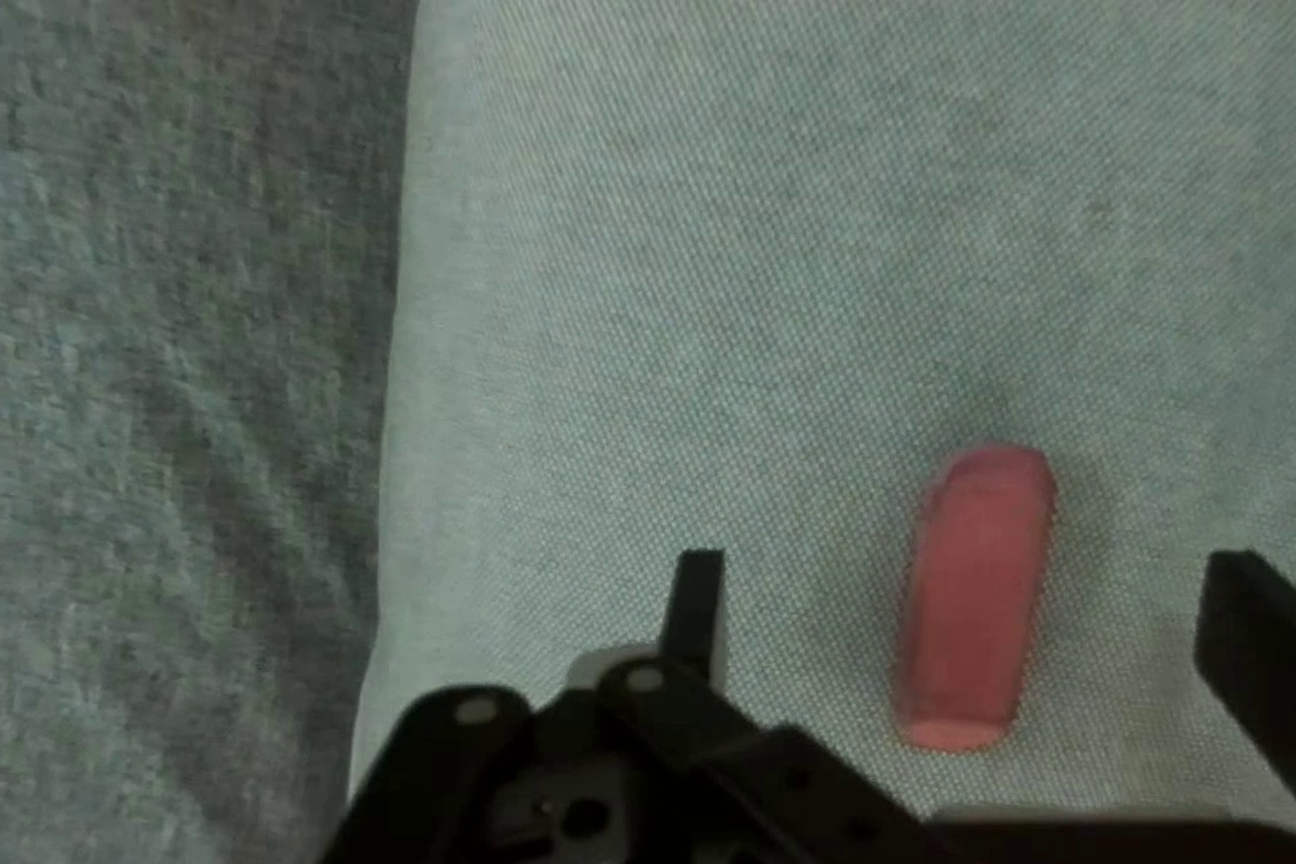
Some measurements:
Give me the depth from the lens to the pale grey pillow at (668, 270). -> 17.5 cm
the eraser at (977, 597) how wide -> 2.4 cm
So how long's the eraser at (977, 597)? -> 5.9 cm
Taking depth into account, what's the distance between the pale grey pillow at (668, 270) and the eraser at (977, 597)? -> 8.0 cm
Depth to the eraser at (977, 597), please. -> 17.6 cm
